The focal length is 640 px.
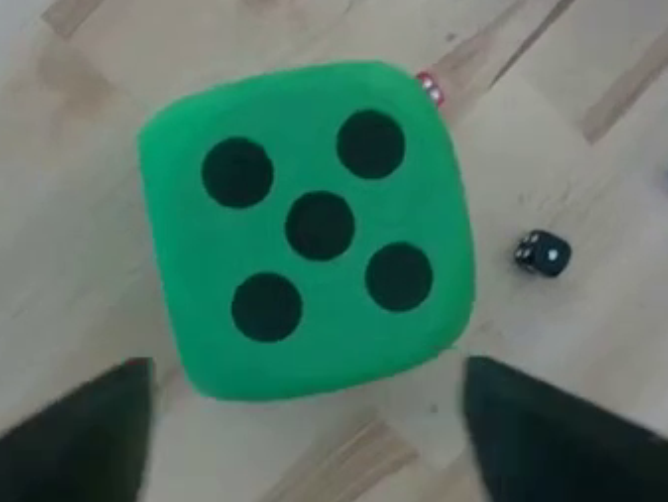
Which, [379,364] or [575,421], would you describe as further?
[379,364]

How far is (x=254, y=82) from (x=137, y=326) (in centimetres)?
10.7

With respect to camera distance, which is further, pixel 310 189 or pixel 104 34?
pixel 104 34

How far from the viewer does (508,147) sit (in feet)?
0.81

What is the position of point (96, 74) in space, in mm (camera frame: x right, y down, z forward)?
(-84, -62, 218)

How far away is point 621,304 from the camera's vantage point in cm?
25.8

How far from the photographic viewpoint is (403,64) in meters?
0.24

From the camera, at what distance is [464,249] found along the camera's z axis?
0.16 meters

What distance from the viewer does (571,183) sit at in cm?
25.3

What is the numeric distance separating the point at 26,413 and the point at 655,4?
10.90 inches

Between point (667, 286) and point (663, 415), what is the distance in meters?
0.05

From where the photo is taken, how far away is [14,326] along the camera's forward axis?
213mm

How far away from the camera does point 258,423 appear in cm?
23.1

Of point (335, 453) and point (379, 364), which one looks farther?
point (335, 453)

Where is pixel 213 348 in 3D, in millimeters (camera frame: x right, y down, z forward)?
(-29, 23, 151)

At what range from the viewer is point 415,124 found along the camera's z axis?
0.523 ft

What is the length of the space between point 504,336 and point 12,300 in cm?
18.0
